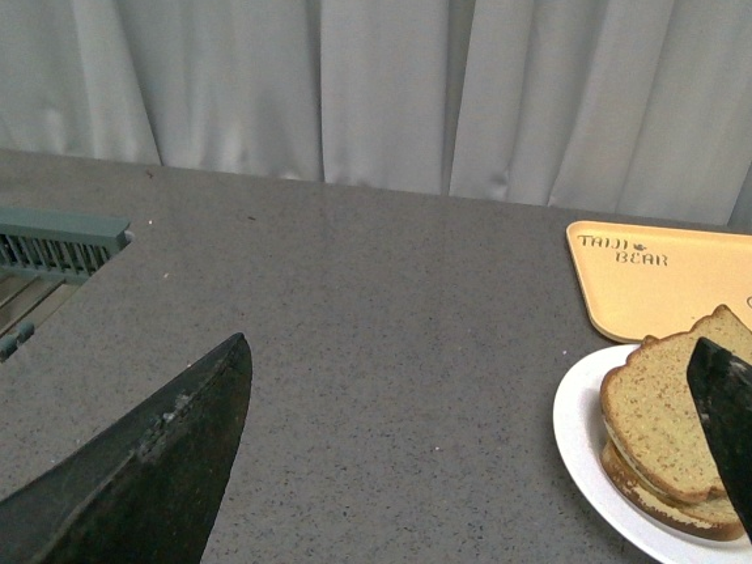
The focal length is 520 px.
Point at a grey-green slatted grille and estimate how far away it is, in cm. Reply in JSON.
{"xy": [59, 244], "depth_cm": 64.5}
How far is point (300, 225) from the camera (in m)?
0.667
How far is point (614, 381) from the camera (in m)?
0.387
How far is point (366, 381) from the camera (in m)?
0.452
